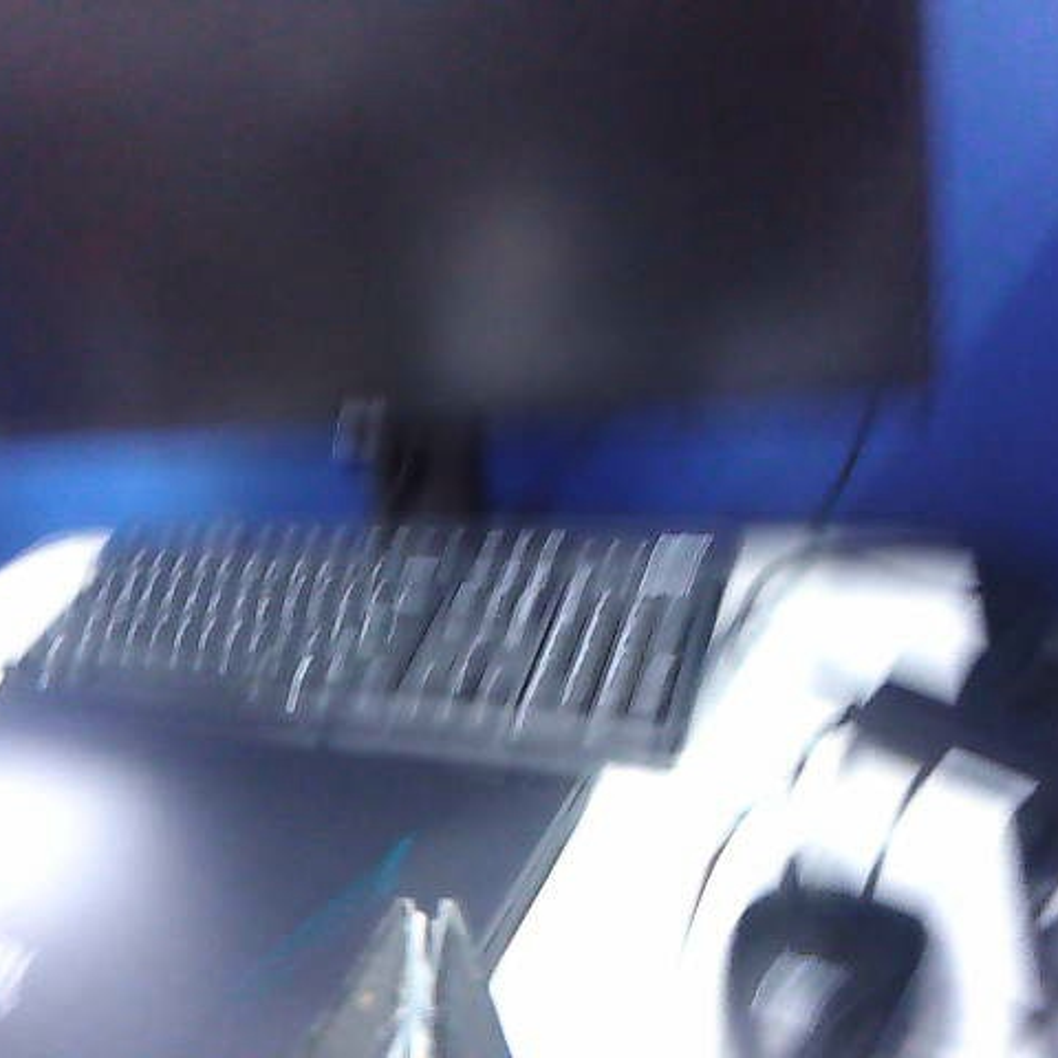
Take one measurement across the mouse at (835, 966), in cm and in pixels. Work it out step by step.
Physical size ≈ 5.6 cm
Edges: (728, 966), (920, 966)
Size in the image = 920 - 728 = 192 px
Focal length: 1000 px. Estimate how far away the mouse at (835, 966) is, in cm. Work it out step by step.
Depth = focal length · physical size / size in the image = 1000 · 5.6 / 192 = 29.2 cm
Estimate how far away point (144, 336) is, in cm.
59.4
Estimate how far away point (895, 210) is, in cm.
43.0
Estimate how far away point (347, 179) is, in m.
0.505
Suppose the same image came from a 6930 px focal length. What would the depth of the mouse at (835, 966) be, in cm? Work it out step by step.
Depth = focal length · physical size / size in the image = 6930 · 5.6 / 192 = 202.1 cm
